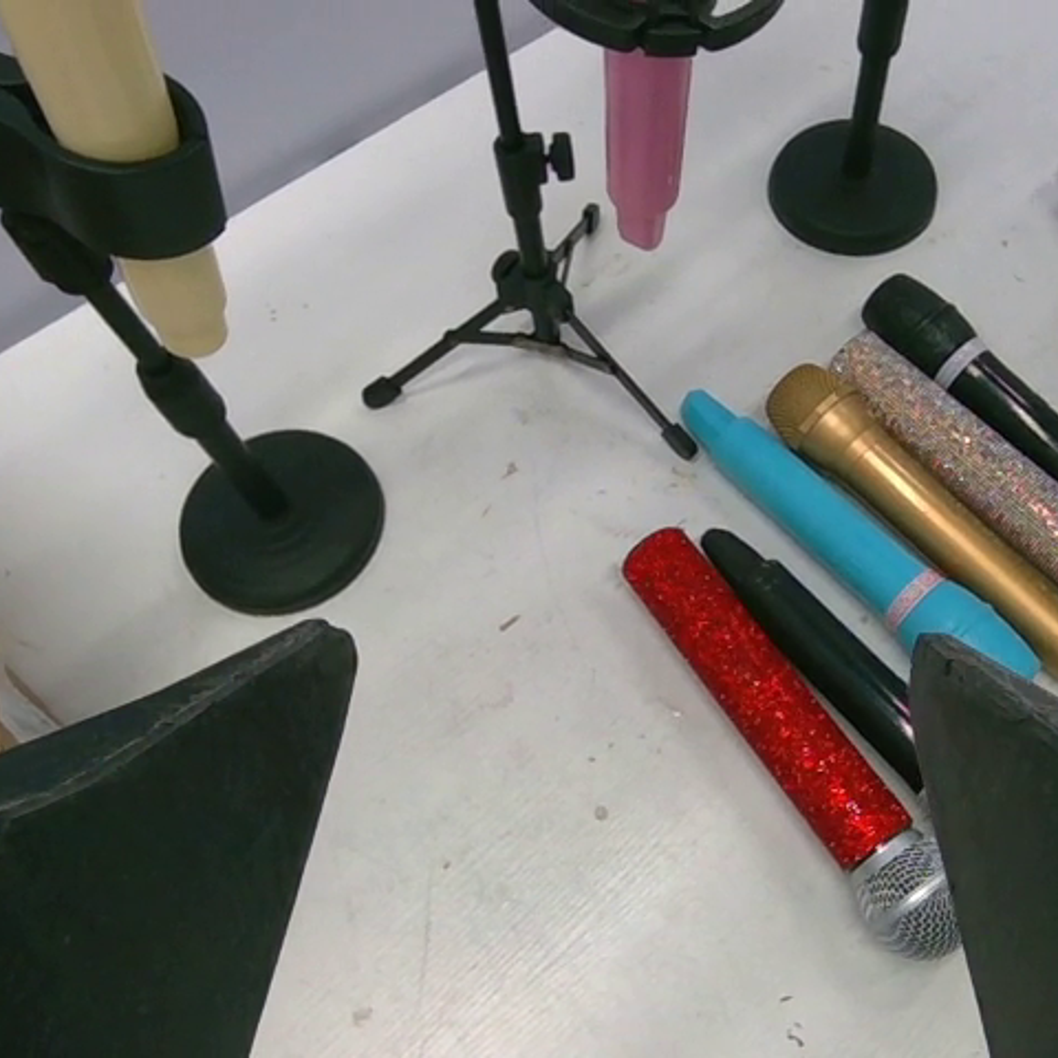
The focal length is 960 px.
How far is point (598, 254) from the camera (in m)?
0.613
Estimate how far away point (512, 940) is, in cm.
43.5
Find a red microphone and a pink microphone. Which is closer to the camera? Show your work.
Red microphone: pixel (854, 814), depth: about 41.9 cm
Pink microphone: pixel (646, 82), depth: about 34.4 cm
Depths: 34.4 < 41.9
Answer: pink microphone
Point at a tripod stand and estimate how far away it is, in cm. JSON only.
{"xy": [530, 270], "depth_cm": 50.5}
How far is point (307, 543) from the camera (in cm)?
50.9
